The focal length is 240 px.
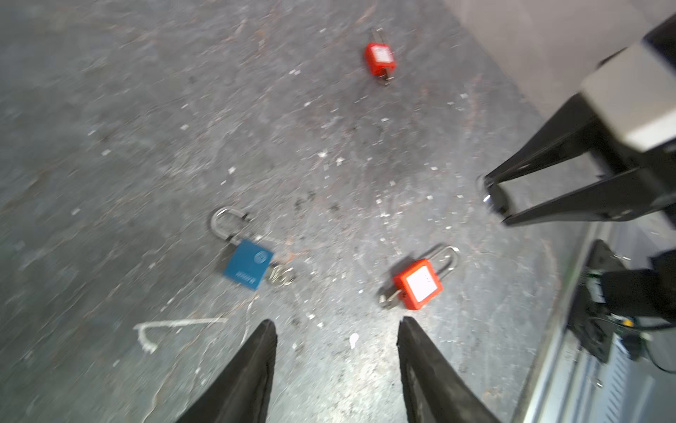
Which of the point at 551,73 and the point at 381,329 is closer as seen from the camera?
the point at 381,329

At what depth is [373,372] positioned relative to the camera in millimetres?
243

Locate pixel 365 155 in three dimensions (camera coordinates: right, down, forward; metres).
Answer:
(0.040, -0.059, 0.334)

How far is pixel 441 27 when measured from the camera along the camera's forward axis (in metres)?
0.525

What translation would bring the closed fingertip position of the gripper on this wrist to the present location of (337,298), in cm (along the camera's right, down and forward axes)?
(0.1, 4.9, 16.2)

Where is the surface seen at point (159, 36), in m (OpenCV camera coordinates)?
(-0.222, -0.190, 0.294)

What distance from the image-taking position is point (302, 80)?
1.128 ft

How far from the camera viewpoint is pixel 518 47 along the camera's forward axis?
21.86 inches

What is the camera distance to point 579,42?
48.5cm

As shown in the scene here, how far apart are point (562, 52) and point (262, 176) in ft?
2.210

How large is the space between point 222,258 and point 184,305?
48 mm

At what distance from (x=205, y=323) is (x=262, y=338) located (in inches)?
6.74

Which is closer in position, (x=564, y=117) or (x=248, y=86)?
(x=564, y=117)

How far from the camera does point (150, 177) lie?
23.8cm

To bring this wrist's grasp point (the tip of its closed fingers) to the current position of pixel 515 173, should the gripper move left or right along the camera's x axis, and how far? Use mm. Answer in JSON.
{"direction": "right", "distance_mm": 144}

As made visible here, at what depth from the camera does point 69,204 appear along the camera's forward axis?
0.689 feet

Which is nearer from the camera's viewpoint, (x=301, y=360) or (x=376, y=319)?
(x=301, y=360)

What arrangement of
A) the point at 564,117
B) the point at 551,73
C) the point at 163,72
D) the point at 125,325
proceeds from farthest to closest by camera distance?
1. the point at 551,73
2. the point at 163,72
3. the point at 125,325
4. the point at 564,117

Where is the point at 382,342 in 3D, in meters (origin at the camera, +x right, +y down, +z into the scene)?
(0.049, 0.144, 0.256)

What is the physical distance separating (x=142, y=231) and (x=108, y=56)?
0.197 m

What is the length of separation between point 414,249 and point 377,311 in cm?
9.0

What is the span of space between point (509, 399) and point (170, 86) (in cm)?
52.6

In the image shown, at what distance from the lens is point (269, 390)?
0.089m

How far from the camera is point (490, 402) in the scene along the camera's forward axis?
27.2cm

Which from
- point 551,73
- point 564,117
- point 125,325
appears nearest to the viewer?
point 564,117

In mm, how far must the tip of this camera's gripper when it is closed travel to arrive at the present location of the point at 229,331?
168

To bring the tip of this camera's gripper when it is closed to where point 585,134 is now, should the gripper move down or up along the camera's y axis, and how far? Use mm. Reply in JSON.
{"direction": "up", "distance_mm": 92}
